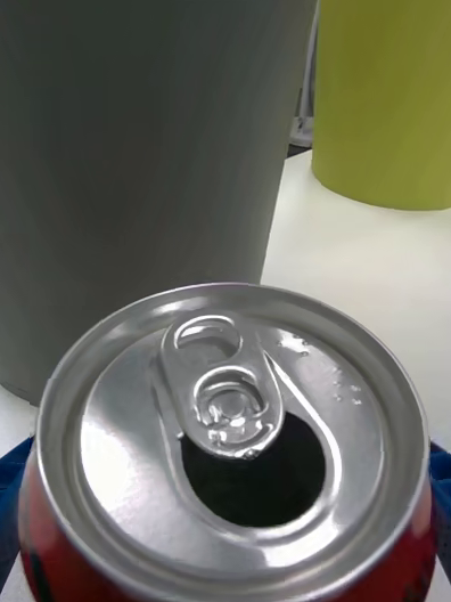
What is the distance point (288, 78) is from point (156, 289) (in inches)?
3.39

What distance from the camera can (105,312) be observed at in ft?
0.55

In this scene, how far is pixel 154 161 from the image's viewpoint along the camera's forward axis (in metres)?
0.13

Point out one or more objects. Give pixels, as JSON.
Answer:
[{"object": "can", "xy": [231, 454]}]

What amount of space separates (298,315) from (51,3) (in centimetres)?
9.1

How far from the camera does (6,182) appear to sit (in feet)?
0.43

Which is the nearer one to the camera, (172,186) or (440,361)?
(172,186)

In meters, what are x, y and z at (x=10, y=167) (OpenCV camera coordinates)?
(-0.061, -0.038, 0.128)

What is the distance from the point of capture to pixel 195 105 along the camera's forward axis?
5.06 inches

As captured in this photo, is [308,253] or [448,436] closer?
[448,436]

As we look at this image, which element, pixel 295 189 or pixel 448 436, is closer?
pixel 448 436

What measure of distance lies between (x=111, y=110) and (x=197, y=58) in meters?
0.03

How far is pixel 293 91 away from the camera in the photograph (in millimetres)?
160

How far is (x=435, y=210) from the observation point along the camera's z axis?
39.2 cm

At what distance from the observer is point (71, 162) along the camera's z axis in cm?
12.8

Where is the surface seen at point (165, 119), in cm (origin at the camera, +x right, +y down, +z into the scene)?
(-1.7, -5.1, 12.7)

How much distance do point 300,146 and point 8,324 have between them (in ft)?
1.39

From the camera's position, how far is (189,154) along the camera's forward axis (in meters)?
0.14
